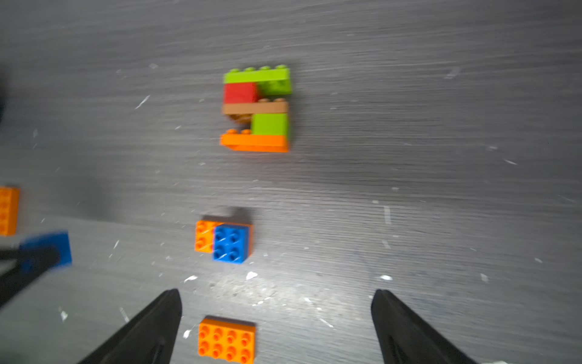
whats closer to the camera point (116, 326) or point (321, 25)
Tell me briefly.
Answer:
Between point (116, 326) and point (321, 25), the one closer to the camera is point (321, 25).
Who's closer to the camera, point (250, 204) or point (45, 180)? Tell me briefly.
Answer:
Of point (45, 180) and point (250, 204), the one nearer the lens is point (250, 204).
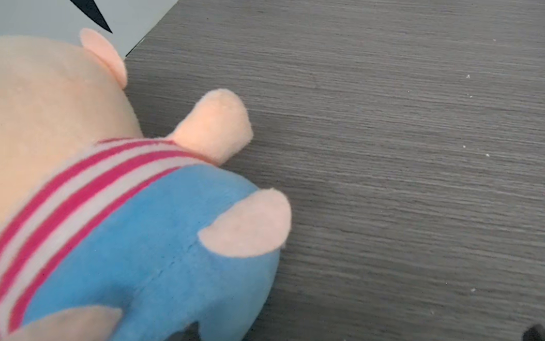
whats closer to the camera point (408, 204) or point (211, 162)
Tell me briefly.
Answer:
Between point (408, 204) and point (211, 162), the one closer to the camera is point (211, 162).
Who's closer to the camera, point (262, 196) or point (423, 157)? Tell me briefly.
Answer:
Of point (423, 157) and point (262, 196), the one nearer the lens is point (262, 196).
